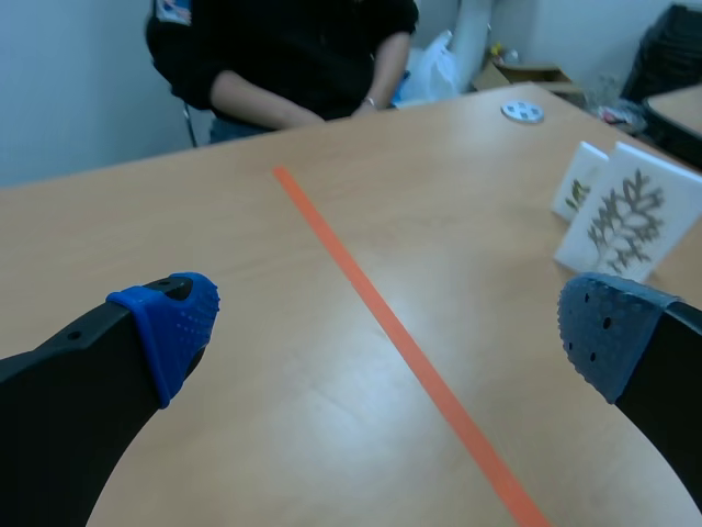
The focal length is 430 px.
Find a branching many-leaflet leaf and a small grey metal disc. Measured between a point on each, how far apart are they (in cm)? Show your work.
Branching many-leaflet leaf: pixel (627, 211), depth: about 42.4 cm
Small grey metal disc: pixel (523, 111), depth: about 76.3 cm
Offset across the image: about 22.8 cm
Depth offset = 76.3 - 42.4 = 33.9 cm
Total distance = sqrt(offset across the image^2 + depth offset^2) = sqrt(22.8^2 + 33.9^2) = 40.9 cm
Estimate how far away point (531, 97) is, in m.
0.810
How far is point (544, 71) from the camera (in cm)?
209.5
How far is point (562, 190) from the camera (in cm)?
55.4
